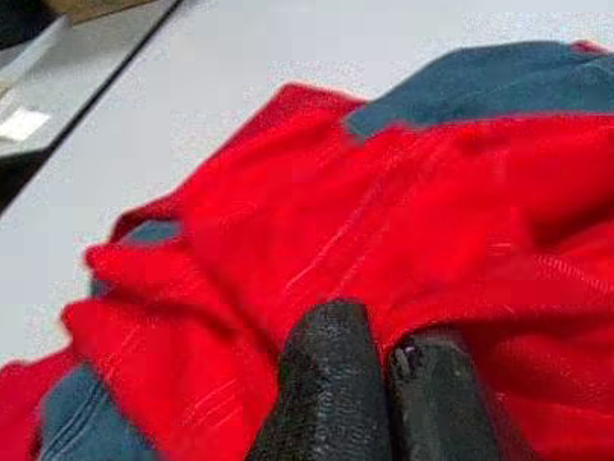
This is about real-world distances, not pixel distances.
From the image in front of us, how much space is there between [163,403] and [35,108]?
2.171 ft

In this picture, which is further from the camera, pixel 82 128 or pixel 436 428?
pixel 82 128

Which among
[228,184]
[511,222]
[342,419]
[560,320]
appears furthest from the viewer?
[228,184]

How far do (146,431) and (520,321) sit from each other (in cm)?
20.3

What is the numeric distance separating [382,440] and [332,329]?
0.060 ft

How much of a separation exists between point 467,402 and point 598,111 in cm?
24.8

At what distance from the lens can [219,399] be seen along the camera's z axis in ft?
0.754

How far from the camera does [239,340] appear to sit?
24.1 centimetres

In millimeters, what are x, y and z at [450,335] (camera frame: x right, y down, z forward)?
(19, 14, 79)

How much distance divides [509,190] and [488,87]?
15.3 cm

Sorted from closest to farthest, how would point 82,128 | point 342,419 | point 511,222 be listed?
point 342,419, point 511,222, point 82,128

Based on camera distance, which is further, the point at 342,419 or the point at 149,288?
the point at 149,288

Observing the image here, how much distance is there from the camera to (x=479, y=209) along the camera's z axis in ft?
0.751

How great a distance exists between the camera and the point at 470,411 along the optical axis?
6.4cm

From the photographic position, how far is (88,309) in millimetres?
332

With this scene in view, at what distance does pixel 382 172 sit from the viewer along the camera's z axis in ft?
0.857

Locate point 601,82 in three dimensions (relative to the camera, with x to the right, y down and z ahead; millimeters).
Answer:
(136, -68, 289)

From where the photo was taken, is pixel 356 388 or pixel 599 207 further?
pixel 599 207

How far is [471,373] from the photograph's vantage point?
7.1 centimetres

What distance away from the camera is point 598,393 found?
97 mm

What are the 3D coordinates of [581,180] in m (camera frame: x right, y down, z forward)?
(0.100, -0.018, 0.225)

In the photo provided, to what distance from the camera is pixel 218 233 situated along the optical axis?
0.292 m
